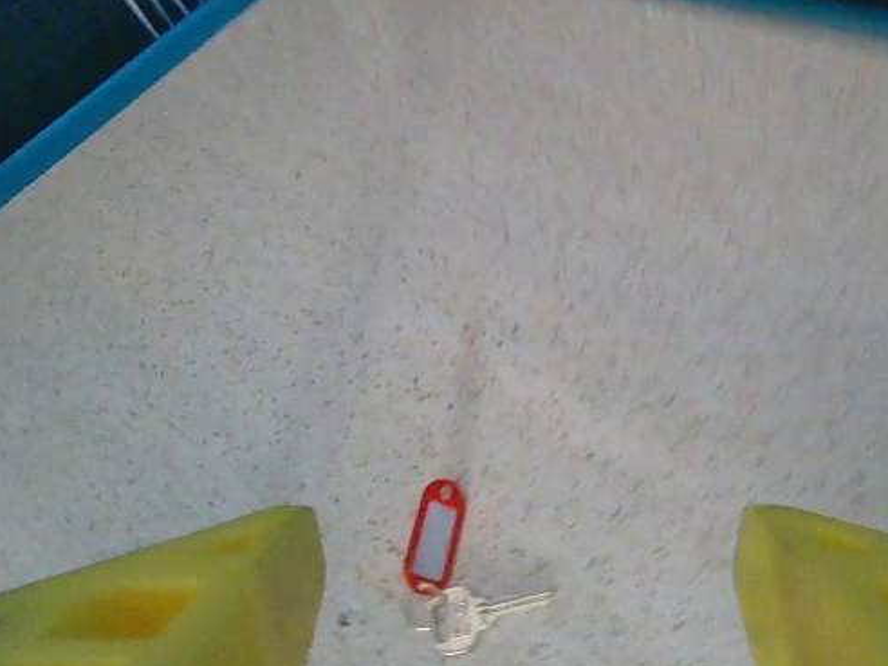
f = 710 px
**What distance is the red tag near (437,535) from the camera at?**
31.0cm

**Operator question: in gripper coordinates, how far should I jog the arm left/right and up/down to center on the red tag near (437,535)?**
3.7cm left and 16.6cm down

